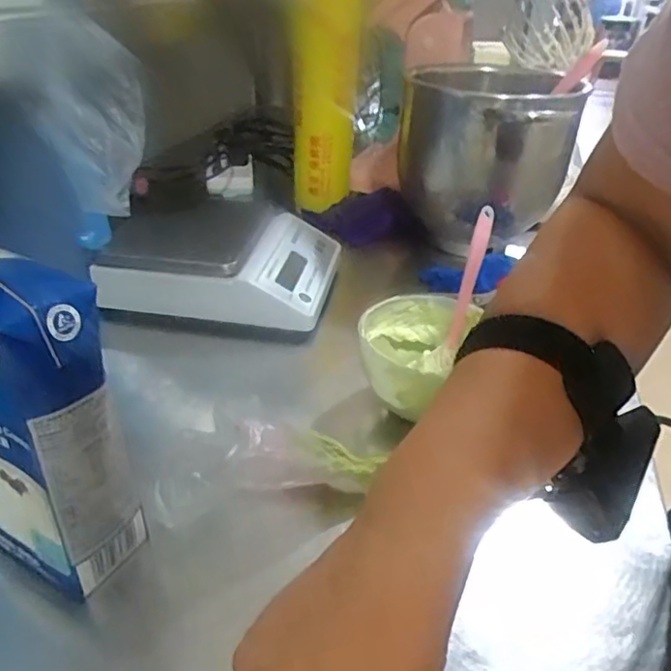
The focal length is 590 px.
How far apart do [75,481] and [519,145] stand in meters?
0.613

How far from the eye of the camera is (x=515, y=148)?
2.329ft

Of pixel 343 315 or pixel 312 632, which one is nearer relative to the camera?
pixel 312 632

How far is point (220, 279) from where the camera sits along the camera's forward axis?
599mm

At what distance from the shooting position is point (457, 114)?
0.674 meters

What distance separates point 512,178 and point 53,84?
0.511 m

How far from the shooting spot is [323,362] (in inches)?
22.81

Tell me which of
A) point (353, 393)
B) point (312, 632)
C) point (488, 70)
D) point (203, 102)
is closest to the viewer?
point (312, 632)

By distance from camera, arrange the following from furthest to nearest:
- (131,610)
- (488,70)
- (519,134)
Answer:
(488,70), (519,134), (131,610)

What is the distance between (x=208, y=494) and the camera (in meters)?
0.403

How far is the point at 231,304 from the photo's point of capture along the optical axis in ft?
1.993

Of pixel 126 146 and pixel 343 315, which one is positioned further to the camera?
pixel 343 315

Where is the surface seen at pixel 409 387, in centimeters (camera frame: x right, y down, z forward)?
(5.7, 4.0, 45.3)

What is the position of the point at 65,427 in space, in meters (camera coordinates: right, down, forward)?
(-0.135, 0.046, 0.296)

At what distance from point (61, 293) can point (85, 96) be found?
32.0cm

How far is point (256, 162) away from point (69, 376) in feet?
2.692

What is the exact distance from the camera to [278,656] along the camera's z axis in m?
0.197

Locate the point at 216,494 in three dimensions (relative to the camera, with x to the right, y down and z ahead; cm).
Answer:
(-8.2, 10.9, 40.4)

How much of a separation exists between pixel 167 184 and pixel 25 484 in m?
0.696

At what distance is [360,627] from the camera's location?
19.4 centimetres

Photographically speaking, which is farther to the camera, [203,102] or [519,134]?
[203,102]

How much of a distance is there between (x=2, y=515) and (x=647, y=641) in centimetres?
38.8

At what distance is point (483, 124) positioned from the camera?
67.3cm
